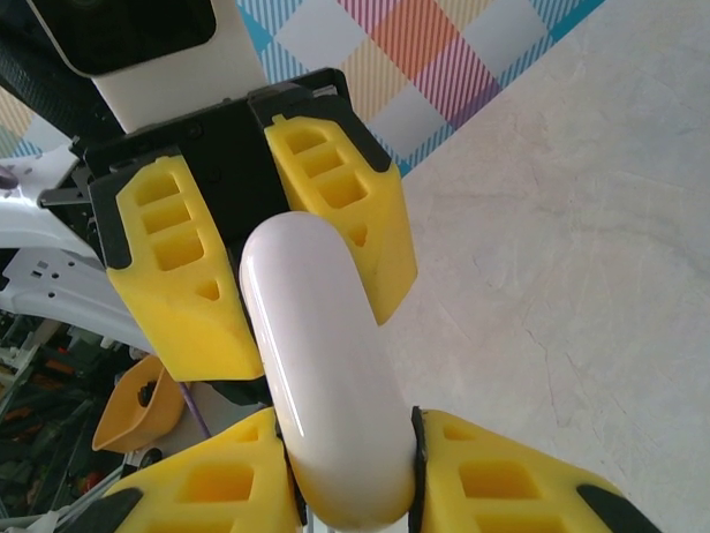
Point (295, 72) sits 61 centimetres from the camera.
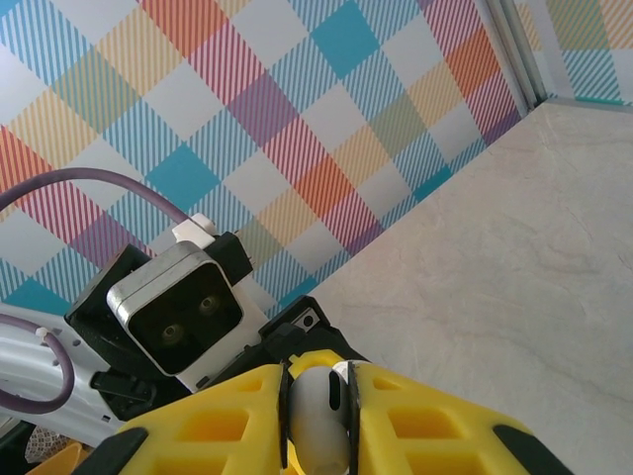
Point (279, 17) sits 59 centimetres from the camera.
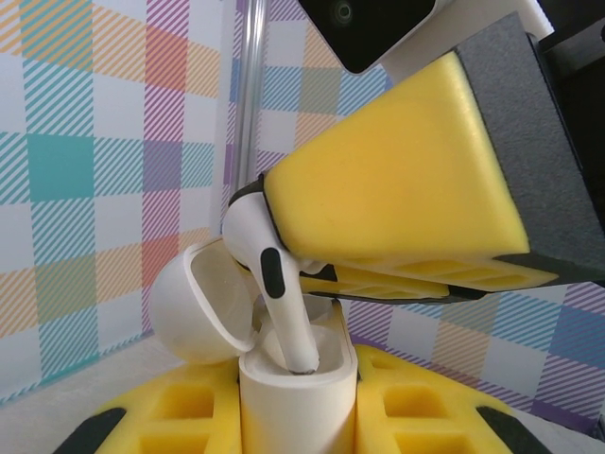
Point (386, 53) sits 13 centimetres from the camera.
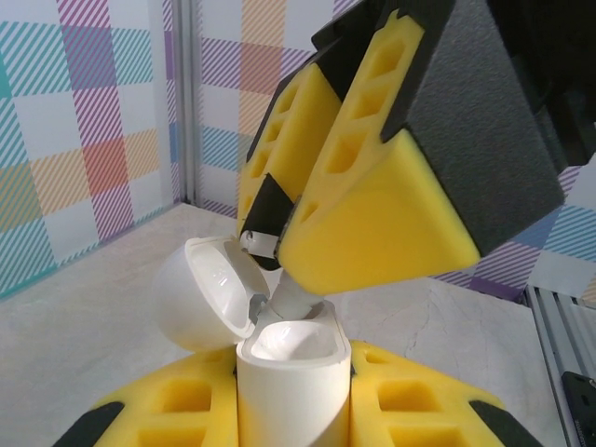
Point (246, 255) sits 10 centimetres from the camera.
